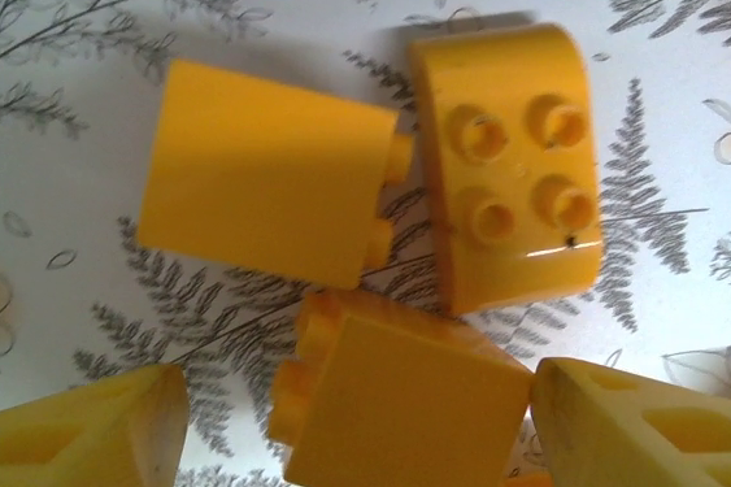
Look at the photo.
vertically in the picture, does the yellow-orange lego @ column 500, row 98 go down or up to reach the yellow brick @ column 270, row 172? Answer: Down
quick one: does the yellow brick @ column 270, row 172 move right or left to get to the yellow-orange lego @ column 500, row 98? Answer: Right
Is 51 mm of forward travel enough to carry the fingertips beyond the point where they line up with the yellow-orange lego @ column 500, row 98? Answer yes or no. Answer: Yes
